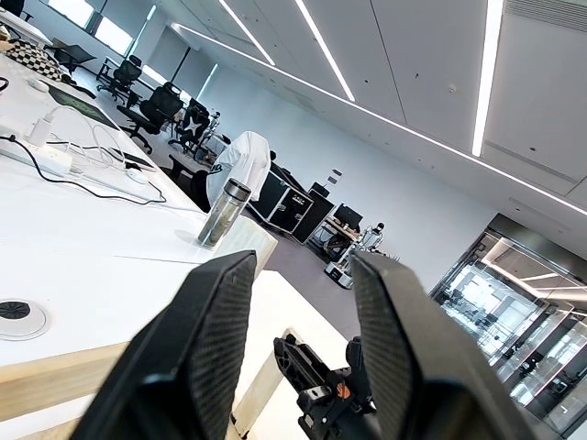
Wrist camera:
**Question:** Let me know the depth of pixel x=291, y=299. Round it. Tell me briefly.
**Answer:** Depth: 76 cm.

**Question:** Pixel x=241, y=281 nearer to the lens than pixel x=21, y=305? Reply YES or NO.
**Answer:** YES

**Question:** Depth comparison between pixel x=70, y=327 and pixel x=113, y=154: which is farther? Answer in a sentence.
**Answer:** The farther one is pixel x=113, y=154.

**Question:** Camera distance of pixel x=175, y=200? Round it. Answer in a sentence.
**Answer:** Its depth is about 89 cm.

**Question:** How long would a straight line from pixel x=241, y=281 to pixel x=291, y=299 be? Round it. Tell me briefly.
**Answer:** About 69 cm apart.

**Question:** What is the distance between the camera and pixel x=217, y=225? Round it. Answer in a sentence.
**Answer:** The depth is 72 cm.

